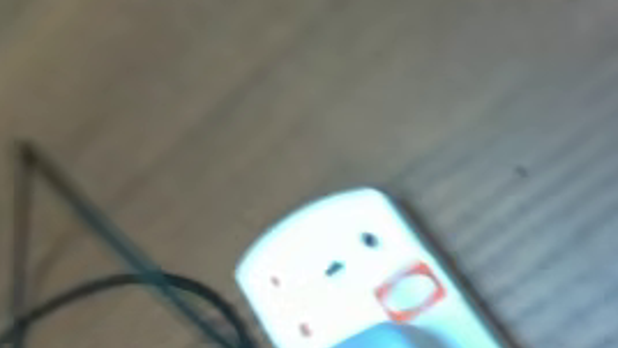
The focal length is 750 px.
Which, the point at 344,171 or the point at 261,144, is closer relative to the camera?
the point at 344,171

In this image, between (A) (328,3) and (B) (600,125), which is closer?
(B) (600,125)

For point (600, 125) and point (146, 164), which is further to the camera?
point (146, 164)

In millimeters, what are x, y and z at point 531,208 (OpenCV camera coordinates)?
(75, 12, 283)

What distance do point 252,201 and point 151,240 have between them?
2.38 inches

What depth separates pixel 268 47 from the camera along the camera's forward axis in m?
0.355

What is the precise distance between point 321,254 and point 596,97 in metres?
0.109

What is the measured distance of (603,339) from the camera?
10.36 inches

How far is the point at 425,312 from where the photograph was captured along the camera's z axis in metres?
0.266

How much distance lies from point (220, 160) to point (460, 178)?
11.3 cm

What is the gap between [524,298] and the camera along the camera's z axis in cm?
27.7

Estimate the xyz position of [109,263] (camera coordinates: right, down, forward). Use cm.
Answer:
(-10.2, 4.6, 37.3)

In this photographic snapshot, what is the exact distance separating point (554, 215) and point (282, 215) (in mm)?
108

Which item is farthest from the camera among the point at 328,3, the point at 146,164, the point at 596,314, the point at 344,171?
the point at 146,164

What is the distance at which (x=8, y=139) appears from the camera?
436mm

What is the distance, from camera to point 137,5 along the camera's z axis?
15.99 inches

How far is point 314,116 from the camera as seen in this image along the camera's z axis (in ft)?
1.098

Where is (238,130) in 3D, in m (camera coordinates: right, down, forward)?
(-0.034, -0.021, 0.352)

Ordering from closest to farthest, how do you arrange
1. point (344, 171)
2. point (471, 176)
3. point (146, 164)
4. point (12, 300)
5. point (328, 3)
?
point (471, 176), point (344, 171), point (328, 3), point (146, 164), point (12, 300)

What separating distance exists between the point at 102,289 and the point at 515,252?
0.654 feet

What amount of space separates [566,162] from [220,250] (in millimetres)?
147

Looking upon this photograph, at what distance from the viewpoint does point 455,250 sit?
0.958 feet

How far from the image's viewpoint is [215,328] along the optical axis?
334 millimetres
